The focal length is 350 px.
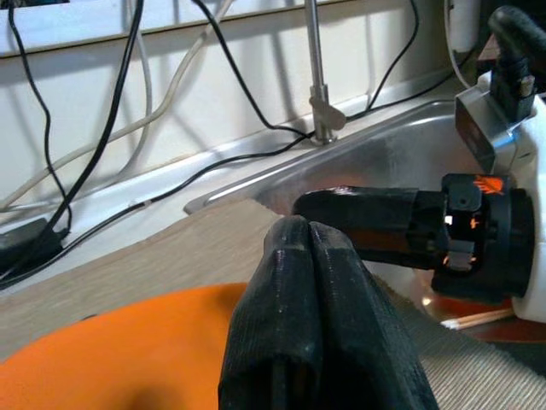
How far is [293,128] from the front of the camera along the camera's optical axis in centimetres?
56.0

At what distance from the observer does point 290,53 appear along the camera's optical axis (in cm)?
56.2

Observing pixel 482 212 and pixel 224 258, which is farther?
pixel 224 258

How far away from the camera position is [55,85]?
1.270ft

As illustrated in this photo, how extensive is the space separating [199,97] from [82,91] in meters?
0.15

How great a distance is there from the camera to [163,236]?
0.37 metres

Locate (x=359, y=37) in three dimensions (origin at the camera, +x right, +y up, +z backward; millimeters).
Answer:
(151, 308, -635)

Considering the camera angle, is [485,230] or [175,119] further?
[175,119]

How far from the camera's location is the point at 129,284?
0.30 m

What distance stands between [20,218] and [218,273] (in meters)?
0.27

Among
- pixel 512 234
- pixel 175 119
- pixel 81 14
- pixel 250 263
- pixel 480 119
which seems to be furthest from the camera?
pixel 175 119

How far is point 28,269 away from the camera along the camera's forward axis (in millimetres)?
362

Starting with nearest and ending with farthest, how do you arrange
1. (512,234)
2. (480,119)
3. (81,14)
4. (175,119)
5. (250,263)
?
(512,234), (480,119), (250,263), (81,14), (175,119)

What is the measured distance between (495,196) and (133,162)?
0.43 meters

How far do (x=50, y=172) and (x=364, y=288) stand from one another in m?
0.41

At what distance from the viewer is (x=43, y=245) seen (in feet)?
1.21

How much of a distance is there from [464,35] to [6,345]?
805mm

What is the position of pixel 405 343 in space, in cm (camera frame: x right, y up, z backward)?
(2.3, -2.5, -6.2)

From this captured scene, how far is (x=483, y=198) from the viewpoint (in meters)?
0.15

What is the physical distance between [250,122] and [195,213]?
219mm

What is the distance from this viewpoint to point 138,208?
45.3 cm

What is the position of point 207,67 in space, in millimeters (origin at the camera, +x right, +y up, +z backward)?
(-98, 194, -487)

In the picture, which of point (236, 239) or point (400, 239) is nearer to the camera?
point (400, 239)
